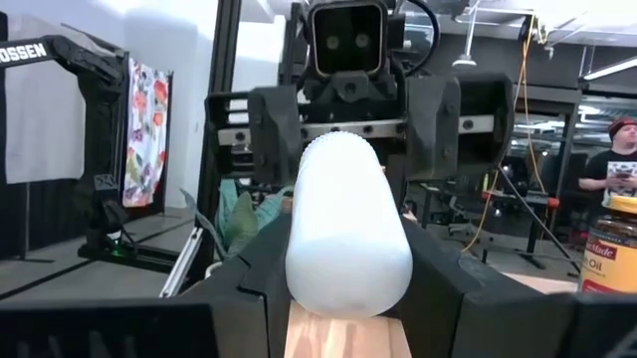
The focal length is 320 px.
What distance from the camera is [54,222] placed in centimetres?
277.9

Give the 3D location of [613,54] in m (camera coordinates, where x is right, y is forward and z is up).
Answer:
(3.907, 4.206, 1.613)

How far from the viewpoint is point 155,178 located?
391.7 centimetres

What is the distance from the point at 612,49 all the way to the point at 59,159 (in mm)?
6381

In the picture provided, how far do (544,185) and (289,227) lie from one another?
5334 millimetres

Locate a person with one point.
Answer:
(621,163)

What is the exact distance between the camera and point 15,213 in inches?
96.54

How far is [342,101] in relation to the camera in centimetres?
19.8

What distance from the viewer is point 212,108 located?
0.198 m

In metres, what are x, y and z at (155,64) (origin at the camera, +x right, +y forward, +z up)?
(-1.940, 3.921, 1.379)

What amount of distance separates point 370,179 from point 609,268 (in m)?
0.406

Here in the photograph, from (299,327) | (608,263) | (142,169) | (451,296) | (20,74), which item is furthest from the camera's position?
(142,169)

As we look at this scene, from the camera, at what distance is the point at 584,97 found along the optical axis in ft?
14.074

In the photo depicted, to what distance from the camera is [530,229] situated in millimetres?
4387

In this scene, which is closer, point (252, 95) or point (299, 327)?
point (252, 95)

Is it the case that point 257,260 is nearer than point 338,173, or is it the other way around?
point 257,260

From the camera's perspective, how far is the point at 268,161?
0.171 m

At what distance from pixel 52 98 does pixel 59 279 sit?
1.394m
